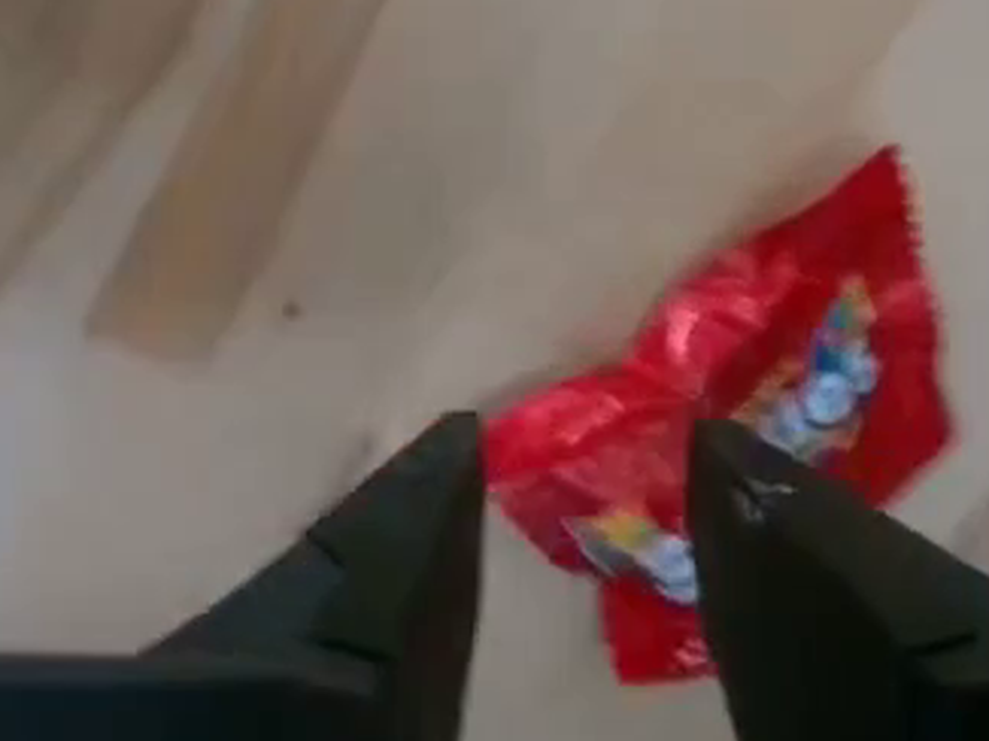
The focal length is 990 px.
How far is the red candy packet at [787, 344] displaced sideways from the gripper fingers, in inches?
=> Right 1.4in.
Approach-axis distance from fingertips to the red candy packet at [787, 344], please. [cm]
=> 5.3cm.
